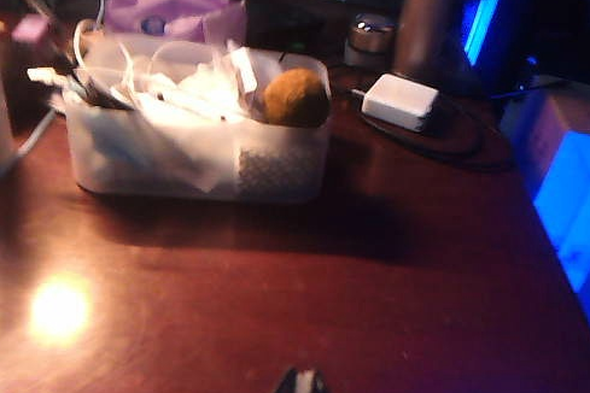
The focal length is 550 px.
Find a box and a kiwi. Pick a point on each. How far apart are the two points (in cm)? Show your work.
Box: pixel (191, 164), depth ≈ 47.2 cm
Kiwi: pixel (295, 99), depth ≈ 46.2 cm
Gap in the image plane ≈ 10.6 cm
Depth gap = 47.2 − 46.2 = 1.0 cm
Distance = √(gap in the image plane² + depth gap²) = √(10.6² + 1.0²) = 10.6 cm
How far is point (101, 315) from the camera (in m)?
0.38
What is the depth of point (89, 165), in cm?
46.3
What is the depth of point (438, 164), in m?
0.61
